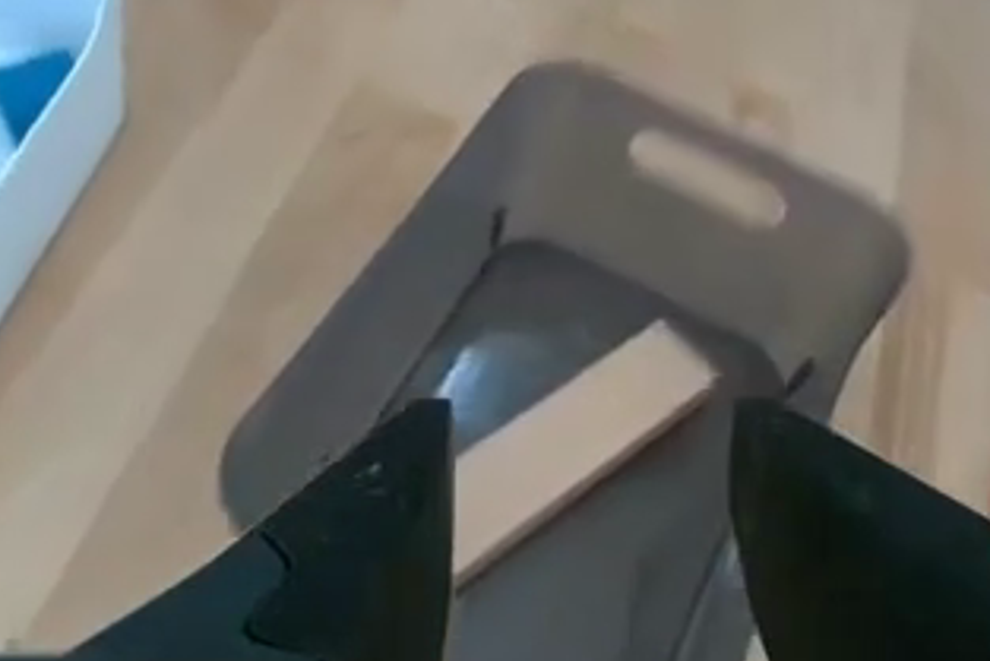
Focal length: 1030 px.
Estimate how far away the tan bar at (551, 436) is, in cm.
32.6
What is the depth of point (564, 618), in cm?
31.3
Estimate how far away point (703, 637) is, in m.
0.313
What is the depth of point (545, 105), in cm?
34.5
